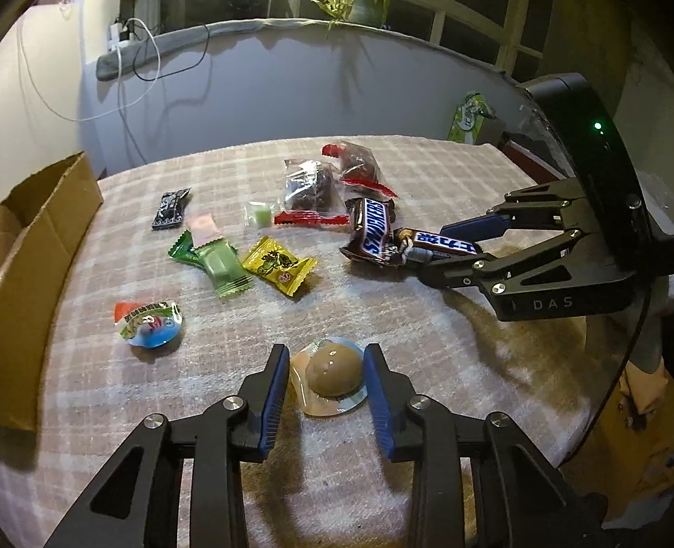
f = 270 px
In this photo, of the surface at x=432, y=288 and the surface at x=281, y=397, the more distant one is the surface at x=432, y=288.
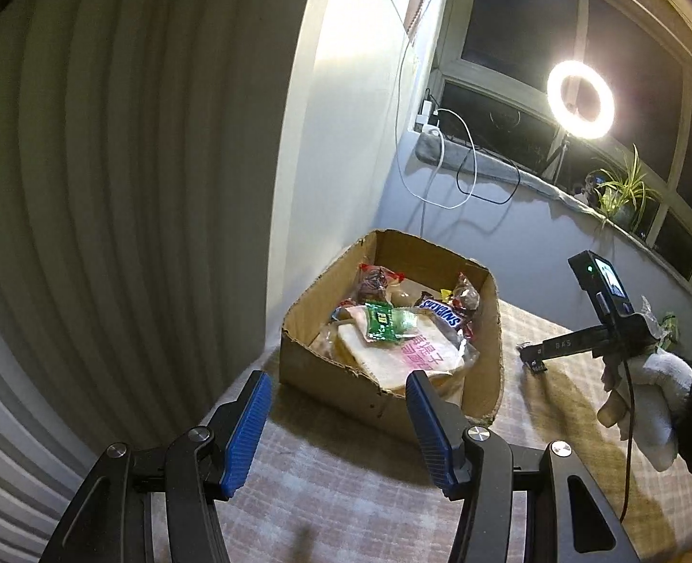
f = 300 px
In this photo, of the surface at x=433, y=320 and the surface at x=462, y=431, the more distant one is the surface at x=433, y=320.
